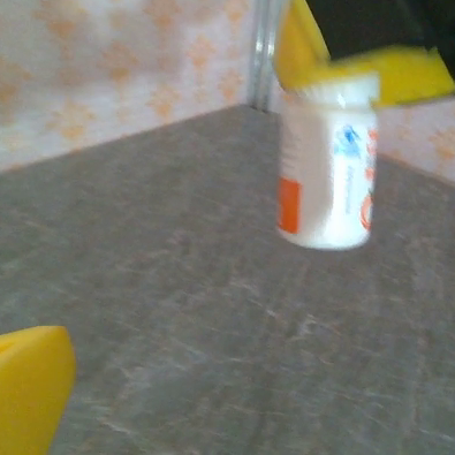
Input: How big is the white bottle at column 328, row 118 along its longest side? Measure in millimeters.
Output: 71 mm.
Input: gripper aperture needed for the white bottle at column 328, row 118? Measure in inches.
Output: 1.6 in.
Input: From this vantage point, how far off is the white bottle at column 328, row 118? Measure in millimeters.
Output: 186 mm.
